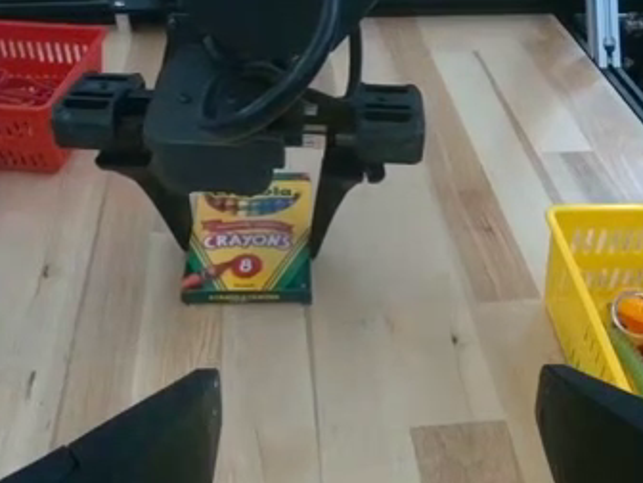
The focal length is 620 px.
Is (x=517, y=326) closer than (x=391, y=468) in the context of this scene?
No

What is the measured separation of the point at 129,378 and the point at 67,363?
0.112 ft

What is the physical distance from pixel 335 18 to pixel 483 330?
19.4 centimetres

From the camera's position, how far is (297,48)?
204mm

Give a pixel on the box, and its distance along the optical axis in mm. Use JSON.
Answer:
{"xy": [247, 238], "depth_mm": 365}

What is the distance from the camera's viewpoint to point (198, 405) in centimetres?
8.8

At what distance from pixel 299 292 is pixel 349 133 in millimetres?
91

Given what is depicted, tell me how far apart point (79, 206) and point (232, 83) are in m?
0.194

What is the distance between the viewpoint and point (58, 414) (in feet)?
0.942

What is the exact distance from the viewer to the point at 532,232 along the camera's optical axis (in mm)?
385

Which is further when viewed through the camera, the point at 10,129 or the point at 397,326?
the point at 10,129

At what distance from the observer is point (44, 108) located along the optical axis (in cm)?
38.4

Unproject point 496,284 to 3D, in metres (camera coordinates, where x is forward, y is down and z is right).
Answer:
(0.353, 0.025, 0.100)

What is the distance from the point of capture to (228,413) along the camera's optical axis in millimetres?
289

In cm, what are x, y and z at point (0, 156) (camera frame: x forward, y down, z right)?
(41.7, -5.6, -21.2)

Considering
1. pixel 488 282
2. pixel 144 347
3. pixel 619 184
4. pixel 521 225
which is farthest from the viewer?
pixel 619 184

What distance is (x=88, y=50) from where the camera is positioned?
443 millimetres

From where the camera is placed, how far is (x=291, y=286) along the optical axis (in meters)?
0.340
